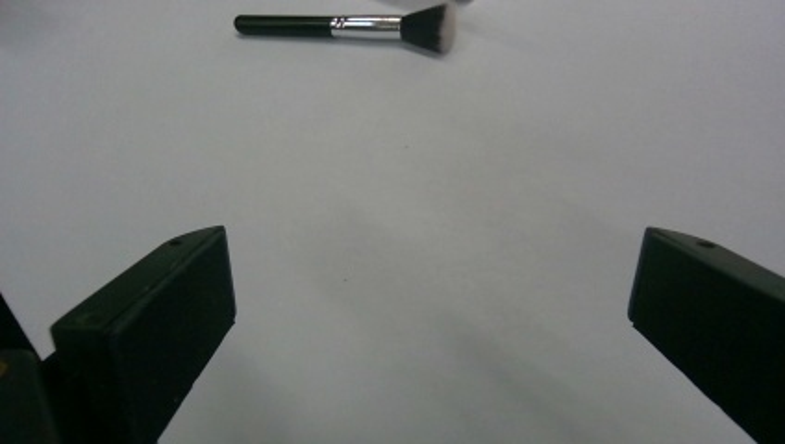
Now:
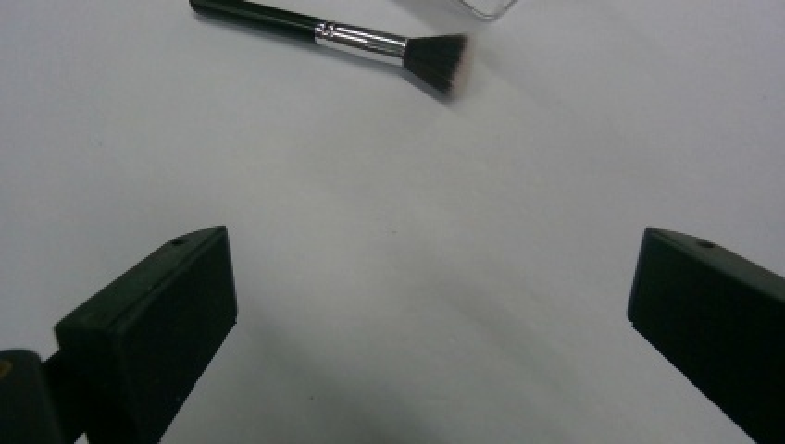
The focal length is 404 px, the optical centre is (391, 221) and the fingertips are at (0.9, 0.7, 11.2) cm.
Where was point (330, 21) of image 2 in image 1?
[341, 15]
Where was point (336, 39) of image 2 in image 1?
[347, 27]
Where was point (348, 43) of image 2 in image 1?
[357, 28]
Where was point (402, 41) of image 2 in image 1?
[398, 18]
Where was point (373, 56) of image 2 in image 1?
[377, 35]
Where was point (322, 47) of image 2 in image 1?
[337, 38]
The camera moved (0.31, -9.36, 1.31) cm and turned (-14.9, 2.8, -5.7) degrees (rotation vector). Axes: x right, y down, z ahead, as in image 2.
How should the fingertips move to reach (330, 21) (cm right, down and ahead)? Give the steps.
In image 1: (341, 15)
Lens distortion: small
Corrected for the turn = (341, 15) rotated by (14.9, -2.8, 5.7) degrees = (340, -150)
Shift in y = -150 - 21 = -171 px
Pixels from centre = -150 - 221 = -371 px
Depth = (focal length · move down - pixels from centre · move ahead) / shift = (404 · (-9.36) - (-371) · 1.31) / (-171) = (-3781.44 - (-486.01)) / (-171) = -3295.43 / (-171) = 19.3 cm
Right of the camera = (x - centre x) · depth / focal length = (330 - 391) · 19.3 / 404 = -2.9 cm
Down from the camera = (y - centre y) · depth / focal length = (21 - 221) · 19.3 / 404 = -9.6 cm
From the fingertips = (right, down, depth) - fingertips = (-2.9, -9.6, 19.3) - (0.9, 0.7, 11.2) = (-3.8, -10.3, 8.1) cm
Between the fingers? no
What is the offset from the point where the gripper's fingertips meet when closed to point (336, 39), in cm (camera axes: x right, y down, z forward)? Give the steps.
In image 1: (347, 27)
Lens distortion: small
Corrected for the turn = (347, 27) rotated by (14.9, -2.8, 5.7) degrees = (346, -132)
Shift in y = -132 - 39 = -171 px
Pixels from centre = -132 - 221 = -353 px
Depth = (focal length · move down - pixels from centre · move ahead) / shift = (404 · (-9.36) - (-353) · 1.31) / (-171) = (-3781.44 - (-462.43)) / (-171) = -3319.01 / (-171) = 19.4 cm
Right of the camera = (x - centre x) · depth / focal length = (336 - 391) · 19.4 / 404 = -2.6 cm
Down from the camera = (y - centre y) · depth / focal length = (39 - 221) · 19.4 / 404 = -8.7 cm
From the fingertips = (right, down, depth) - fingertips = (-2.6, -8.7, 19.4) - (0.9, 0.7, 11.2) = (-3.5, -9.4, 8.2) cm
Between the fingers? no
